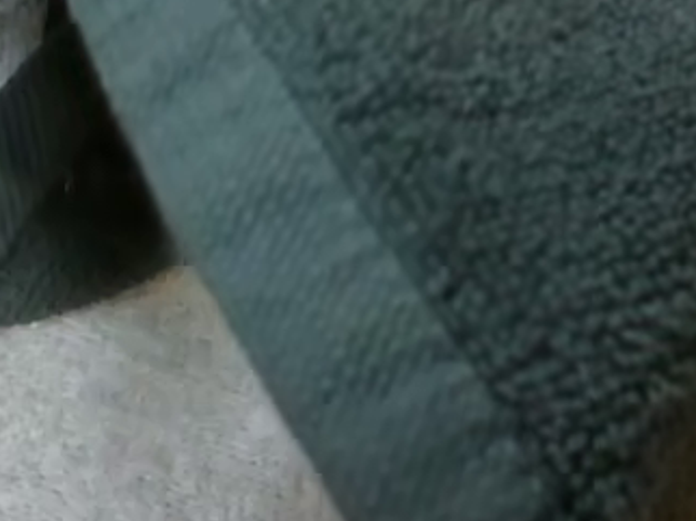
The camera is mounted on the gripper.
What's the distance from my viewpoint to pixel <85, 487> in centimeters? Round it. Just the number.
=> 26
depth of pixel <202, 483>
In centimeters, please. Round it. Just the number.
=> 26
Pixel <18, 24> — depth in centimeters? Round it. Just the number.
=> 26
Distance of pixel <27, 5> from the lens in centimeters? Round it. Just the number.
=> 26
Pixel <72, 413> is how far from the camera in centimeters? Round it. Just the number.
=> 26
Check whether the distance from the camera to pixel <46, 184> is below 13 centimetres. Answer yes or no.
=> no
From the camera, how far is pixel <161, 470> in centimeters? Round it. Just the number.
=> 26
